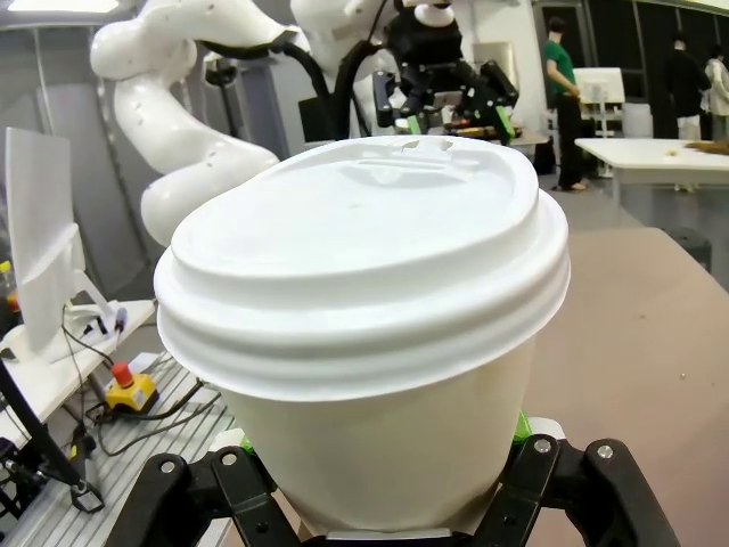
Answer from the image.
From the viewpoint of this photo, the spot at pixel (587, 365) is 16 inches away.
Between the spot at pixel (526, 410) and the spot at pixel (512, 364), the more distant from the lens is the spot at pixel (526, 410).
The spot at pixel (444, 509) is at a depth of 3 inches.
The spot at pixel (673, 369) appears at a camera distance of 14 inches.
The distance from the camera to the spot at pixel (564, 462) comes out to 4 inches.
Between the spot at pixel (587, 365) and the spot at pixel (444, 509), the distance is 16 inches.
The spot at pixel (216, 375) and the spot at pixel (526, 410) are 15 inches apart.
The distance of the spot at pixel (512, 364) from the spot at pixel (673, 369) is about 17 inches.
